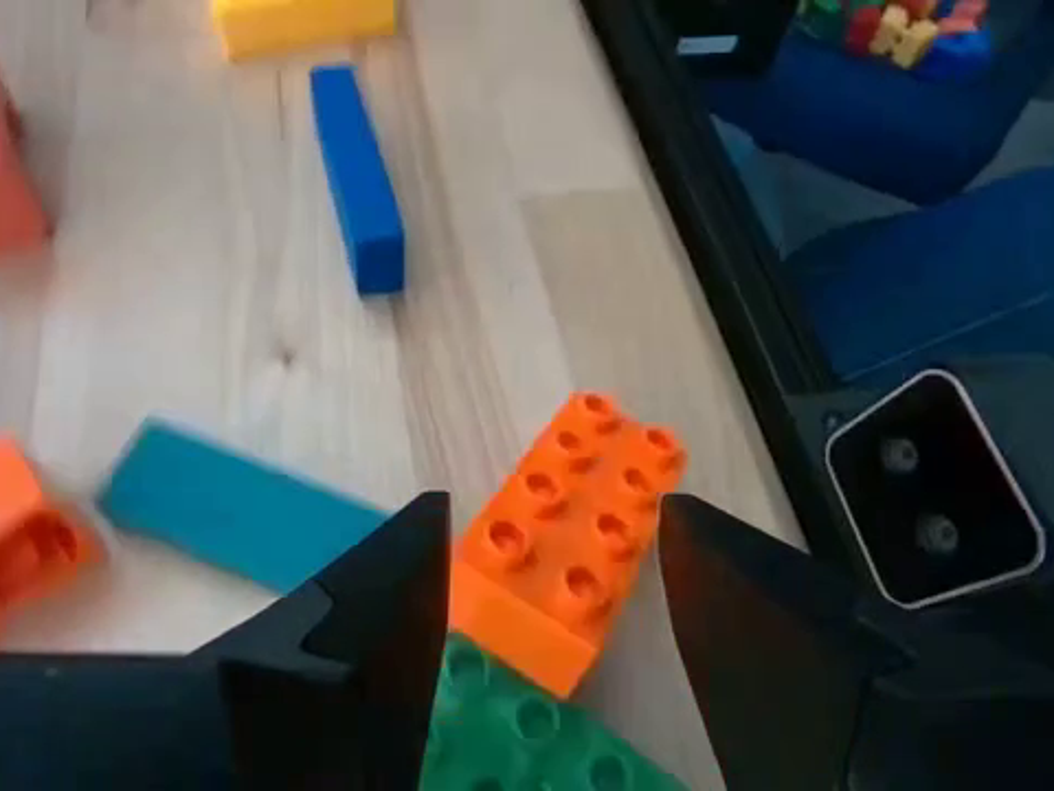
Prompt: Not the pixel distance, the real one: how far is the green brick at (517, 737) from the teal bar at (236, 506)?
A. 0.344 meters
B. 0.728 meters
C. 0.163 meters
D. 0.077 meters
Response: D

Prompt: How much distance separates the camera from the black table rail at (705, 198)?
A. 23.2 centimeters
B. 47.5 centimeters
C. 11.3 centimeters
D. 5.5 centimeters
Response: A

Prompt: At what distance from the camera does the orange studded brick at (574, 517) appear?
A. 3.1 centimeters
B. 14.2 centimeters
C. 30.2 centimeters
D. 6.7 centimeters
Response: B

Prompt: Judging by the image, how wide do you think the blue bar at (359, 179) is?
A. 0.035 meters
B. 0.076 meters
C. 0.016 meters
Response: C

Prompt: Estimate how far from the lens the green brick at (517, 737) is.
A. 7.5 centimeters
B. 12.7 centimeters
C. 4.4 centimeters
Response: B

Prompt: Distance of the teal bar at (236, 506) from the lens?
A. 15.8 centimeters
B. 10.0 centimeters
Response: A

